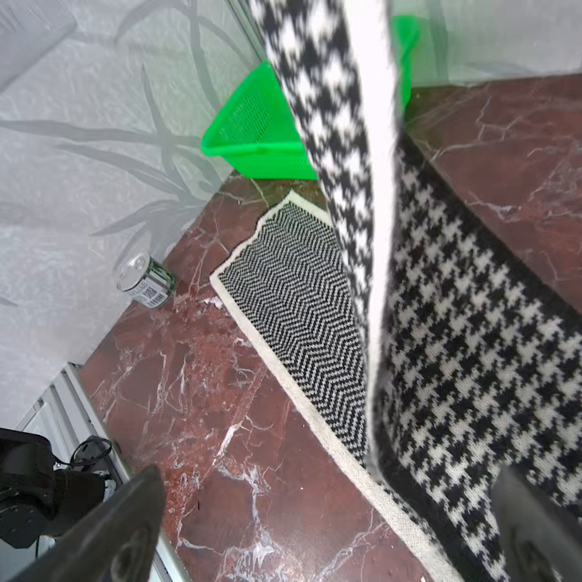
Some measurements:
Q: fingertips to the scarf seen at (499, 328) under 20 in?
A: yes
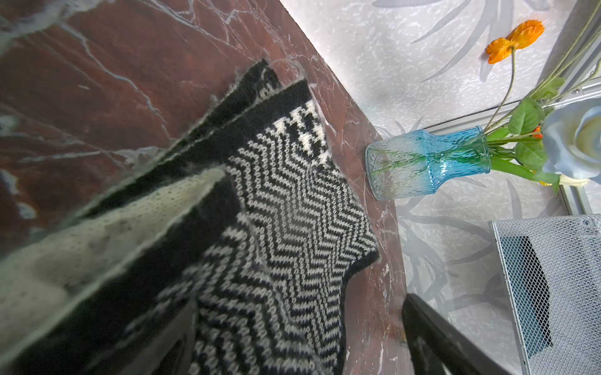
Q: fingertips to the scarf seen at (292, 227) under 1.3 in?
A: no
